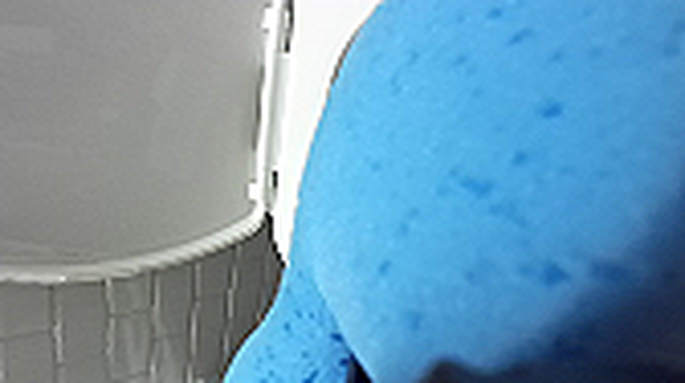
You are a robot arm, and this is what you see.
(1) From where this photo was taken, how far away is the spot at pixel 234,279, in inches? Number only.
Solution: 32.6
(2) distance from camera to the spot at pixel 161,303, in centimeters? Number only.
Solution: 74.8
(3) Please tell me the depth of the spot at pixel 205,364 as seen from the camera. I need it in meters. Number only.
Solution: 0.874
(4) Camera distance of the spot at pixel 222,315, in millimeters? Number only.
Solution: 848
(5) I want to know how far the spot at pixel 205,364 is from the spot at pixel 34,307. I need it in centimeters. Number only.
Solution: 39.7
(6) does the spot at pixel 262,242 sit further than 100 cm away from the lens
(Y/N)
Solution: N
